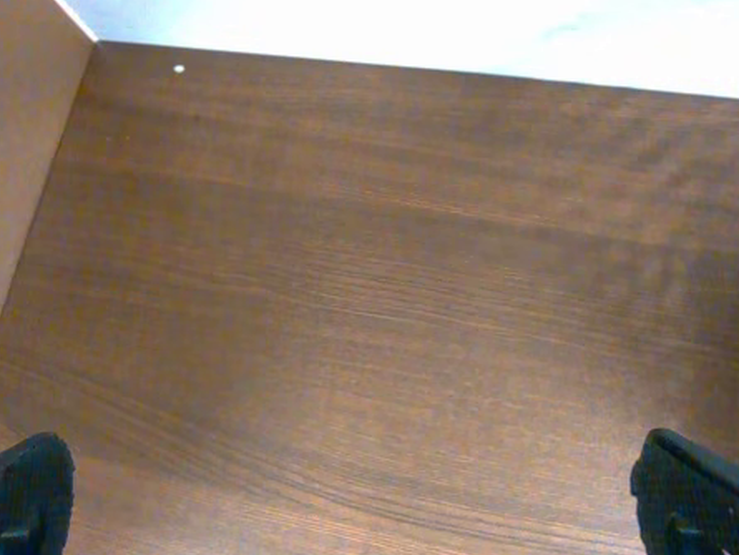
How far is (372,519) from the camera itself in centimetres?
44.5

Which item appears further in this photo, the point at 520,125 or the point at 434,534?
the point at 520,125

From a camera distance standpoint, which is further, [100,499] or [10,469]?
[100,499]

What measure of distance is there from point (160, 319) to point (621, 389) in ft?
1.366

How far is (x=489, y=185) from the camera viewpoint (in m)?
0.500

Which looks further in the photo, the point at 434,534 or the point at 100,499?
the point at 100,499

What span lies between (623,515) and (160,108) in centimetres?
57.9

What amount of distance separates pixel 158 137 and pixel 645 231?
484 millimetres

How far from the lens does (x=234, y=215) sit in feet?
1.735

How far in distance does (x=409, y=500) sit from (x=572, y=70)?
0.411 metres

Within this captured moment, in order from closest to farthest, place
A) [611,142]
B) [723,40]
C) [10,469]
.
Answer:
[10,469]
[723,40]
[611,142]

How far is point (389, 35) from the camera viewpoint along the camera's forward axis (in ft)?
1.639

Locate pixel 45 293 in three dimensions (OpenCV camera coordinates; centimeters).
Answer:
(-32.3, 1.6, 53.8)

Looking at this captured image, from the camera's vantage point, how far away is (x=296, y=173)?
531mm

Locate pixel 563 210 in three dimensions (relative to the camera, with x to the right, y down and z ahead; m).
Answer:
(0.175, -0.061, 0.485)

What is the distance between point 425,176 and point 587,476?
0.293 meters

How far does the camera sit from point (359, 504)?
449 millimetres

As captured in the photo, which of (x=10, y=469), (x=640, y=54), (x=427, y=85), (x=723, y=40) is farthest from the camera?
(x=427, y=85)

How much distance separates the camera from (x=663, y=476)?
79 mm

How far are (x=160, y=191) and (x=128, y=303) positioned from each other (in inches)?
4.57

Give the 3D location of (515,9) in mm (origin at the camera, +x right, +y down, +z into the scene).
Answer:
(120, -220, 436)

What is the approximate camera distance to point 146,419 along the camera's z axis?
0.492m

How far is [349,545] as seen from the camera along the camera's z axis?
44.3cm
